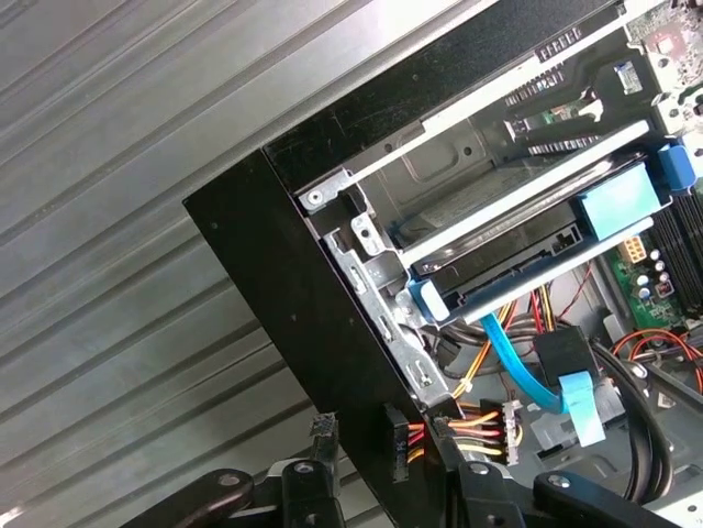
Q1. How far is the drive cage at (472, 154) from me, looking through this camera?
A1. Roughly 314 mm.

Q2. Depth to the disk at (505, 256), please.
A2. I'd say 177 mm.

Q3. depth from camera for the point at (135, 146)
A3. About 321 mm.

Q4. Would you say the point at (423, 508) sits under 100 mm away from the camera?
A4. no

